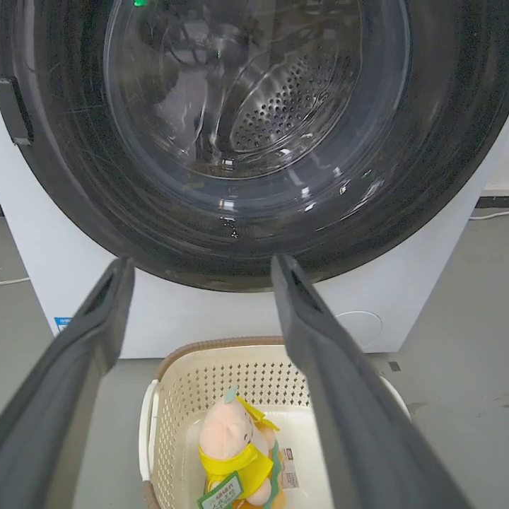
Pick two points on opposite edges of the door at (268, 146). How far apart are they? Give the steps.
Physical span: about 48.2 cm
Edges: (18, 146), (494, 146)
Apparent span = 494 - 18 = 476 px
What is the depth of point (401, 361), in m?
0.641
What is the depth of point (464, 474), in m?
0.483
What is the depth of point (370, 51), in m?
0.358
